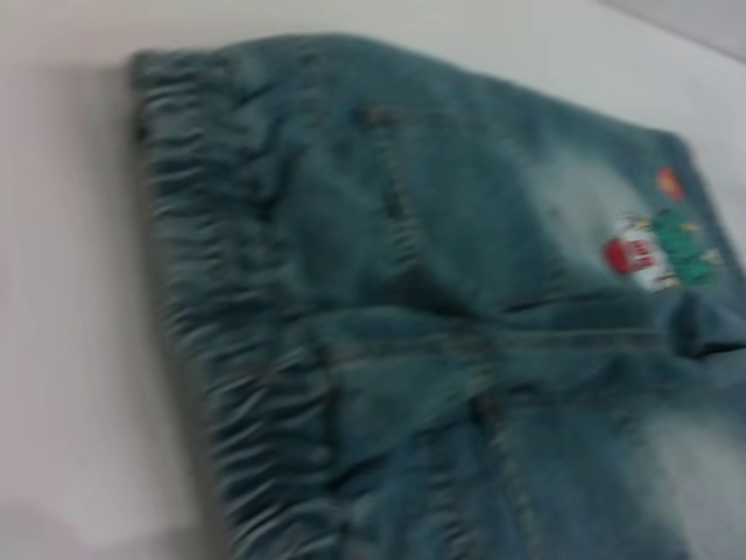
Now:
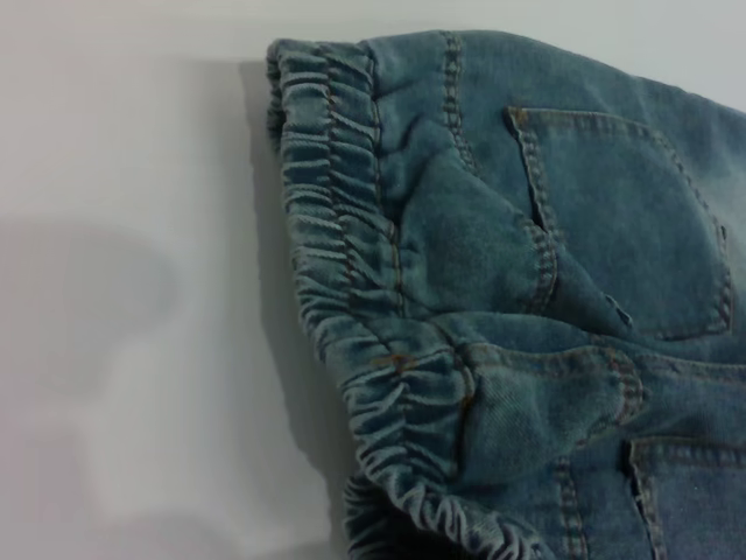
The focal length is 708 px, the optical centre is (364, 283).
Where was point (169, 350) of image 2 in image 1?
[47, 318]
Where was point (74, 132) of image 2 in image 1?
out of view
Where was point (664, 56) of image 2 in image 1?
[504, 58]
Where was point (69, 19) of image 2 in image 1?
out of view
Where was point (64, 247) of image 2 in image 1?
out of view
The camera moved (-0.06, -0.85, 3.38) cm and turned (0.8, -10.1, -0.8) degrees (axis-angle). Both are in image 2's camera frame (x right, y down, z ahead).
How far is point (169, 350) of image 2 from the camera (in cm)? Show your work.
In image 1: (47, 318)
Lens distortion: small
With the camera's turn undone = (47, 318) rotated by (-0.8, 10.1, 0.8) degrees = (187, 322)
Disparity in y = 322 − 350 = -28 px
Pixels from centre = 322 − 283 = 39 px
Depth = (focal length × move down − pixels from centre × move ahead) ÷ disparity = (708 × (-0.85) − 39 × 3.38) ÷ (-28) = (-601.8 − 131.82) ÷ (-28) = -733.62 ÷ (-28) = 26.2 cm
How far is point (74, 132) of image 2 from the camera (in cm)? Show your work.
In image 1: out of view, so can't triangulate
Depth ≈ 28.8 cm
